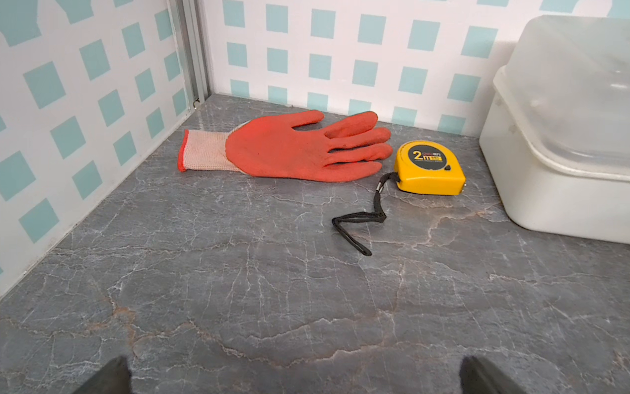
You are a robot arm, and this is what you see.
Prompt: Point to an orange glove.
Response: [295, 147]

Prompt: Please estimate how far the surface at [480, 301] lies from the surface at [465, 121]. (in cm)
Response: 26.2

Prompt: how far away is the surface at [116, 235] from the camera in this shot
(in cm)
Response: 26.8

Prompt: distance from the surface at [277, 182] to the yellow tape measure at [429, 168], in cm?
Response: 14.4

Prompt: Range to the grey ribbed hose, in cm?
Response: can't see any grey ribbed hose

